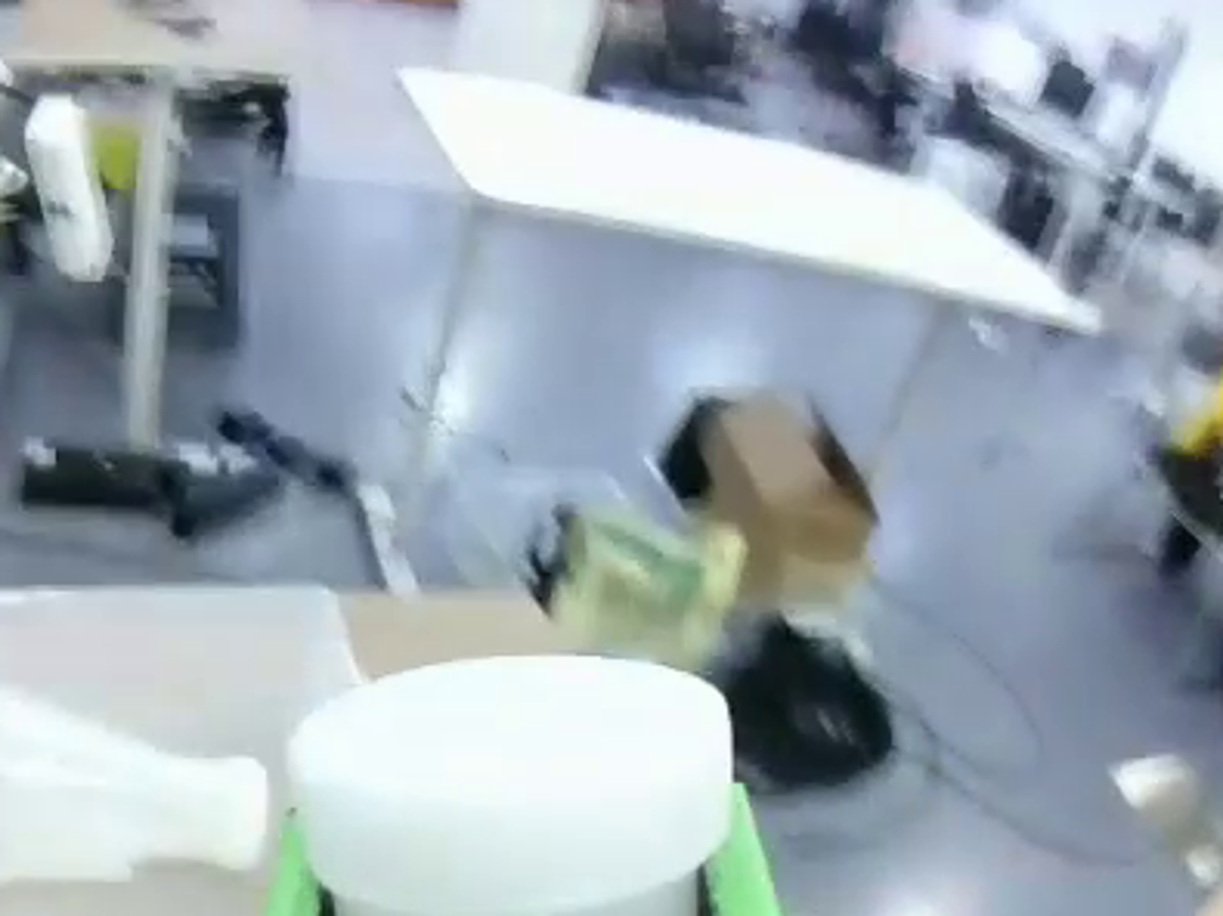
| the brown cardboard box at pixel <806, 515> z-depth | 188.9 centimetres |
